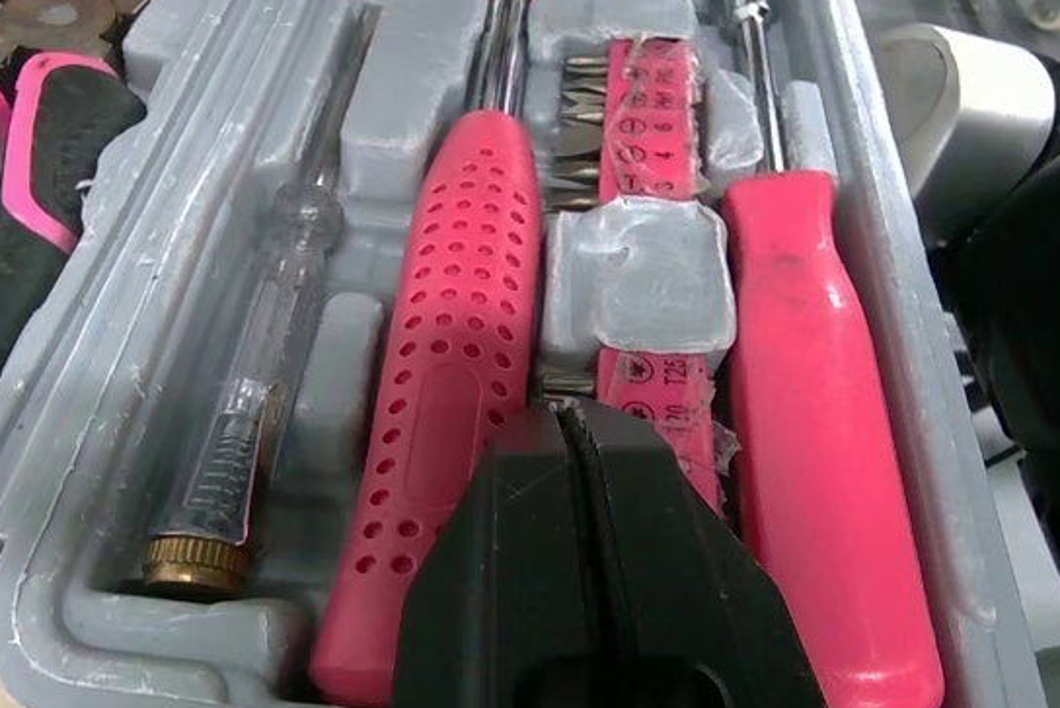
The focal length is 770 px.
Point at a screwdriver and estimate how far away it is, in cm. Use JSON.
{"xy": [827, 523], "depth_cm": 9.1}
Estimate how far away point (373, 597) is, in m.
0.087
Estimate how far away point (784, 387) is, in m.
0.103
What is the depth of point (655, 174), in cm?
12.9
